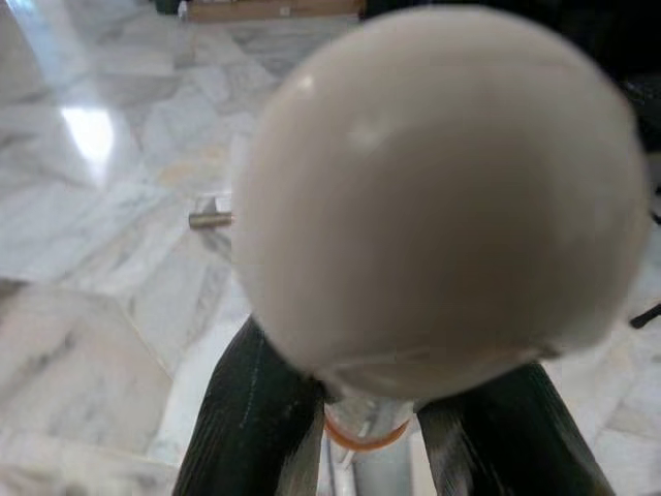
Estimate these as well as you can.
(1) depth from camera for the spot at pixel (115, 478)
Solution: 704 millimeters
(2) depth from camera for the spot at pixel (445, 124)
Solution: 66 millimeters
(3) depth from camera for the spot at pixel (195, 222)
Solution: 1085 millimeters
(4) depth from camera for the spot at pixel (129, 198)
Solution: 1159 millimeters
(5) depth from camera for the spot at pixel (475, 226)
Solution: 65 millimeters
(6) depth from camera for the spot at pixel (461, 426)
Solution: 68 millimeters
